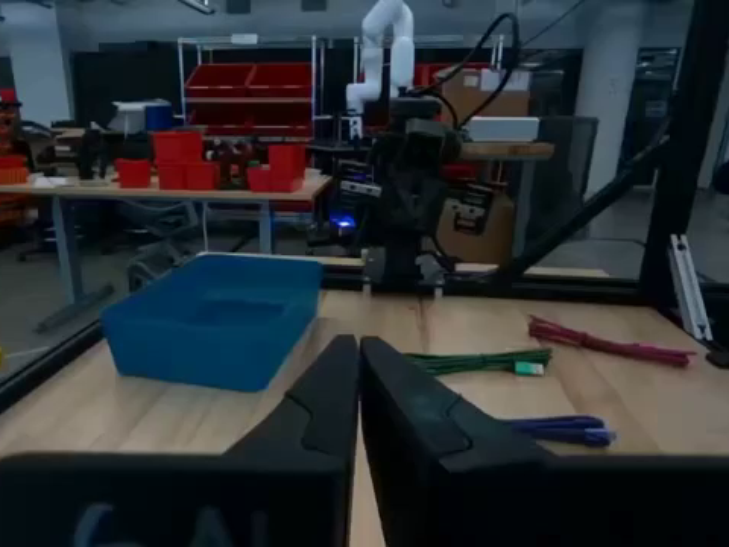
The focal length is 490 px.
remaining gripper advance to the blue bin at (204, 331)?
The approach depth from the fingertips to the blue bin at (204, 331) is about 331 mm.
What's the sideways correction so the jaws line up with the blue bin at (204, 331)?
Seen from the wrist camera, the blue bin at (204, 331) is offset from the fingertips by 124 mm to the left.
